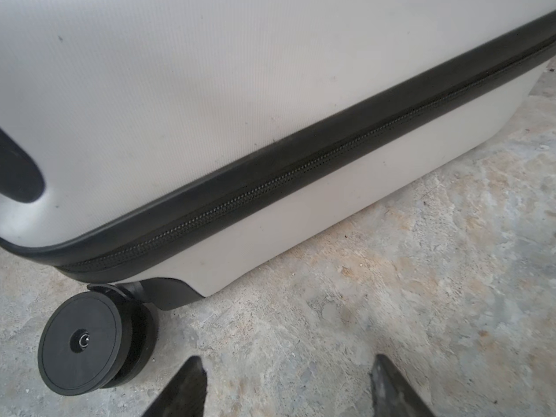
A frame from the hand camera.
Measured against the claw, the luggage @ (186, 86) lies left.
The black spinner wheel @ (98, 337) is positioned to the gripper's left.
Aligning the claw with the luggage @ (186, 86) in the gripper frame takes 1.2 in left and 3.0 in up.
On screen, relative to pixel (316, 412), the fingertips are higher.
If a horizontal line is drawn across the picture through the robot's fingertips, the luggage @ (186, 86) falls above it.
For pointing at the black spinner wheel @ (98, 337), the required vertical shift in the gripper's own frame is down.
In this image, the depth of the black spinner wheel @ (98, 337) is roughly 7.5 in.
